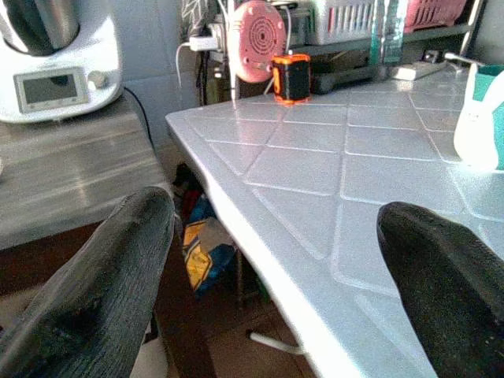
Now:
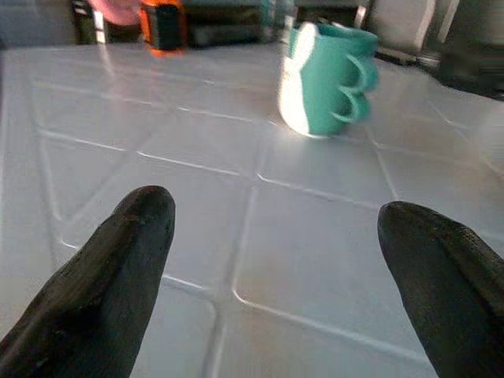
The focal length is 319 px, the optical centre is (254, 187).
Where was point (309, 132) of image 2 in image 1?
[497, 168]
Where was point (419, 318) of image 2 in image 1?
on the gripper
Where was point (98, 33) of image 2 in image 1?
[232, 91]
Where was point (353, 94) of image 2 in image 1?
out of view
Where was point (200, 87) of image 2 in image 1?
[351, 131]
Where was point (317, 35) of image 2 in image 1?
out of view
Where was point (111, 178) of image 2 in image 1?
[337, 221]
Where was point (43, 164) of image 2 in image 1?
[270, 210]
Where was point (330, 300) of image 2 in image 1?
out of view
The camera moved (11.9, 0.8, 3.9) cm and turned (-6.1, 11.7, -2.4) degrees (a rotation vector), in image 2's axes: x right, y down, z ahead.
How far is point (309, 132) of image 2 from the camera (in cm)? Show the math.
In image 1: (497, 168)
Lens distortion: small
Corrected for the turn = (497, 168) rotated by (6.1, -11.7, 2.4) degrees = (410, 146)
Parallax in x = 410 - 309 = 101 px
Pixels from centre = 410 - 254 = 156 px
Depth = (focal length · move right - pixels from centre · move ahead) / parallax = (319 · 11.9 - 156 · 3.9) / 101 = (3796.1 - 608.4) / 101 = 3187.7 / 101 = 31.6 cm
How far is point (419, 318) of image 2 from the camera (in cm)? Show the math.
In image 1: it moves with the camera, so can't triangulate
Depth by eye ≈ 7.8 cm
